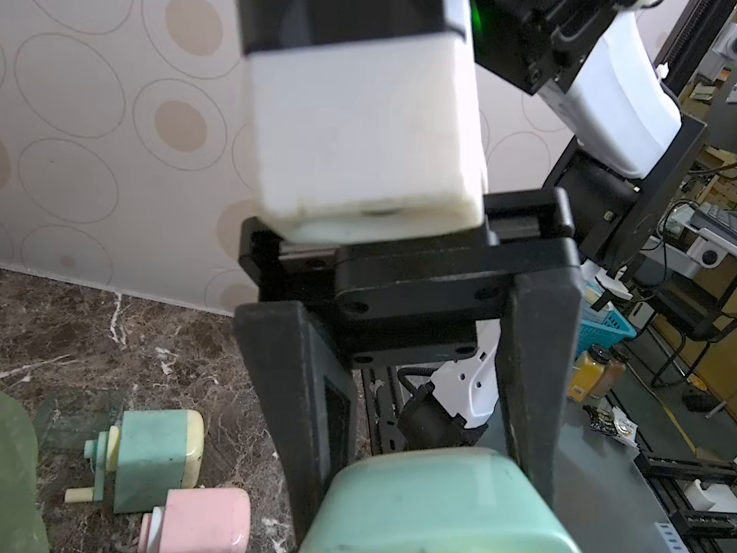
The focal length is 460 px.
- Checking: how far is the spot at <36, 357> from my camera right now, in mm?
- 547 mm
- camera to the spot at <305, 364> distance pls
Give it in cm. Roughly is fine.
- 13 cm
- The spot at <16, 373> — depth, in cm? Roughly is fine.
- 53 cm
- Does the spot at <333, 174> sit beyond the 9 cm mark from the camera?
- No
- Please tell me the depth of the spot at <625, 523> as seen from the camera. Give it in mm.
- 609 mm
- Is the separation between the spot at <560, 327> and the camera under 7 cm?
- No
